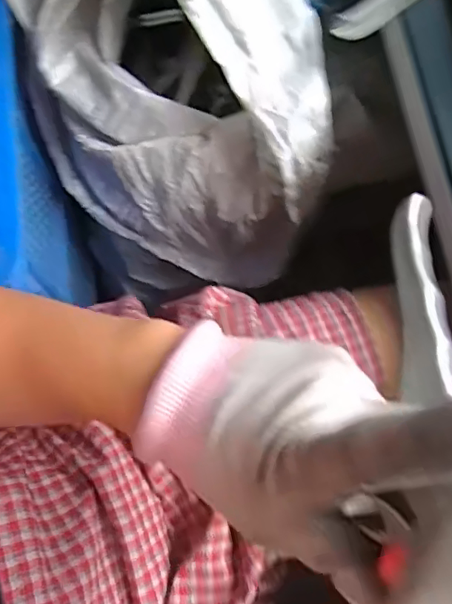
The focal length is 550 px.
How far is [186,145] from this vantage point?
478mm

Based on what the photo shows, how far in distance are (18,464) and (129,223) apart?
1.022 feet

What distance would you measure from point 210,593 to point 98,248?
1.383 feet

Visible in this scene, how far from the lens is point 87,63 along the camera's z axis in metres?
0.478

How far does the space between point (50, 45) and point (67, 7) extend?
0.037 metres

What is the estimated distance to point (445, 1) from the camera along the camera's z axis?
14.70 inches

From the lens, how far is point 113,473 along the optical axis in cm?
34.6

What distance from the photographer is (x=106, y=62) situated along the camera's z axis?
1.537 feet

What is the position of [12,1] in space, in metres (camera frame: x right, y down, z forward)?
(-0.205, -0.289, 0.516)

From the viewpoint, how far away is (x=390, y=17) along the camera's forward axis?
0.376m

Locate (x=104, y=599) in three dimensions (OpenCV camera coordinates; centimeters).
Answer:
(-7.0, 17.1, 32.4)

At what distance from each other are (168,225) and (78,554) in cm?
33.4

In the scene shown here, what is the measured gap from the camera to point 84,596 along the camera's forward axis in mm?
306

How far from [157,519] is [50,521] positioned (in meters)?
0.070

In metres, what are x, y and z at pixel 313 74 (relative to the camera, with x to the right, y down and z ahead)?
(0.067, -0.176, 0.418)

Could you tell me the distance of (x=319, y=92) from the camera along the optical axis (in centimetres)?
42.1

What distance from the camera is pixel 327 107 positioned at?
427 mm

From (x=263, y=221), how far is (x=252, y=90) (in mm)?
141
